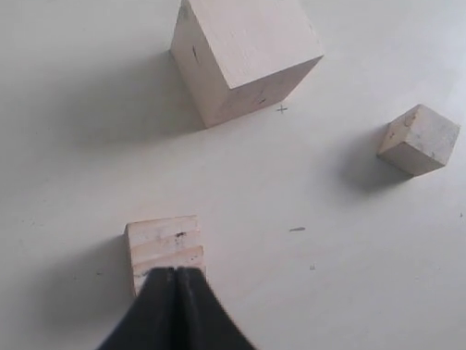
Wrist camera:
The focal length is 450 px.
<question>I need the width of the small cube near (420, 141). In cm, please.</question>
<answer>5.6 cm.</answer>
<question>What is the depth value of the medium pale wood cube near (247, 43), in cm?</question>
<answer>32.0 cm.</answer>
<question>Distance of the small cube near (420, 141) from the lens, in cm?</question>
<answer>36.5 cm.</answer>
